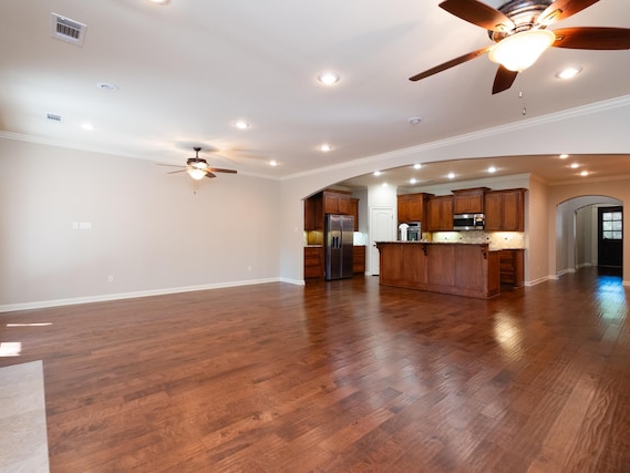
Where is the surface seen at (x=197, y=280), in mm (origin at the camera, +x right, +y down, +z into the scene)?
(-2568, 975, 6986)

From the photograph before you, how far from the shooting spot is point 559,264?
9379 millimetres

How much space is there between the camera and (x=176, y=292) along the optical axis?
259 inches

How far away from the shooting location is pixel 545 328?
3974 millimetres

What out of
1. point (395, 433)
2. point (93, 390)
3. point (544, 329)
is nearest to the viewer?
point (395, 433)

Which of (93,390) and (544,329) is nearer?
(93,390)

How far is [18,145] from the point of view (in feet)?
16.8

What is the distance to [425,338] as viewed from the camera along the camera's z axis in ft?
11.8

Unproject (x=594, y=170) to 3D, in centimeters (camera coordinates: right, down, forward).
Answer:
(638, -152, 698)

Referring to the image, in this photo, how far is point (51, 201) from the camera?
17.6 feet

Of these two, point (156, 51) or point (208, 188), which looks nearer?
point (156, 51)

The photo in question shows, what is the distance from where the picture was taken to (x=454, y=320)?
14.3 feet

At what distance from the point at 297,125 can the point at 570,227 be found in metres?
10.9

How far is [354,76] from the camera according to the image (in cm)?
304

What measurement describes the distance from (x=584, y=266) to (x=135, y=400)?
15342mm

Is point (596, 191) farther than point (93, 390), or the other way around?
point (596, 191)

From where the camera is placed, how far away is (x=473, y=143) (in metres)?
4.65

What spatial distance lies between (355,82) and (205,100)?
1.73 metres

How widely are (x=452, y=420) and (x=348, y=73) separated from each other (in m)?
2.96

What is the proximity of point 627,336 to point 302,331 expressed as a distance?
12.8 ft

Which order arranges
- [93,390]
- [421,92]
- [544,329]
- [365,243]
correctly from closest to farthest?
1. [93,390]
2. [421,92]
3. [544,329]
4. [365,243]

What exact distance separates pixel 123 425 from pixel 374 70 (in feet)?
11.1

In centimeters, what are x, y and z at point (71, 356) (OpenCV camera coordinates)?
(-243, 120, 322)
